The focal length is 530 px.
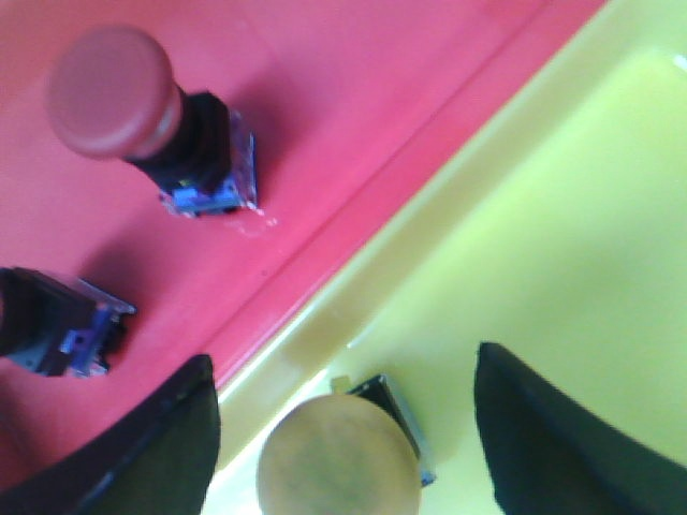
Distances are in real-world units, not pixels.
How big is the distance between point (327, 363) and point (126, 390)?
8.2 cm

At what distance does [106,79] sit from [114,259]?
0.098 metres

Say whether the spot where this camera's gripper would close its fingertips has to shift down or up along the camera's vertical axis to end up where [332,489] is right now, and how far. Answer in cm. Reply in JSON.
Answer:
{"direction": "down", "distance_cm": 2.3}

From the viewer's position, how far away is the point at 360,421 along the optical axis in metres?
0.122

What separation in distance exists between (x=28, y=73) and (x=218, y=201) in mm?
129

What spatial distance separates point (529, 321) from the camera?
190 millimetres

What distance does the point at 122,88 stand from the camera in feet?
0.472

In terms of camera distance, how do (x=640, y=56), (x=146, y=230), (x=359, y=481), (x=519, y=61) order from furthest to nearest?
(x=146, y=230) > (x=640, y=56) > (x=519, y=61) > (x=359, y=481)

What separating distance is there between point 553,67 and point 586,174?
4.4cm

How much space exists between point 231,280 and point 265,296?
0.037 meters

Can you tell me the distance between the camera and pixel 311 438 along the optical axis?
123 millimetres

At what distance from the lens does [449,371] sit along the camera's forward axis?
192 millimetres

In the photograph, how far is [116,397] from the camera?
0.212 m

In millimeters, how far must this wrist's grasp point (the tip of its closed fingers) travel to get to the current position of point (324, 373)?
86

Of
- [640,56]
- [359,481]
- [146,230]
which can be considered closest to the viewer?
[359,481]

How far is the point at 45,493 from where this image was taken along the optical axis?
6.6 centimetres

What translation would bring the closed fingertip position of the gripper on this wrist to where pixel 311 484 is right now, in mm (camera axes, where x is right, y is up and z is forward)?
(-9, -22, 5)

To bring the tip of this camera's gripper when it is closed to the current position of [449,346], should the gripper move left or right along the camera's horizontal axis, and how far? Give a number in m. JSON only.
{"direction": "right", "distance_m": 0.037}

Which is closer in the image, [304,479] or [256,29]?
[304,479]

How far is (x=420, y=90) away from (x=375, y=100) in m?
0.018

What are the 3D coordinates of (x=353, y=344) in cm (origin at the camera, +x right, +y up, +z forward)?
(0.5, -3.8, 20.0)

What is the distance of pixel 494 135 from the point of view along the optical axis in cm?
17.6

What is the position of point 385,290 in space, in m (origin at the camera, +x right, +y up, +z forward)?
(0.017, -0.017, 0.196)

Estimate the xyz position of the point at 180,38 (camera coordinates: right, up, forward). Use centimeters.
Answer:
(-7.1, 9.2, 23.6)

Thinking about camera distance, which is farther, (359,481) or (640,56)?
(640,56)

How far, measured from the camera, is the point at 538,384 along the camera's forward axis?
0.093m

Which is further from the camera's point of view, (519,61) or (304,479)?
(519,61)
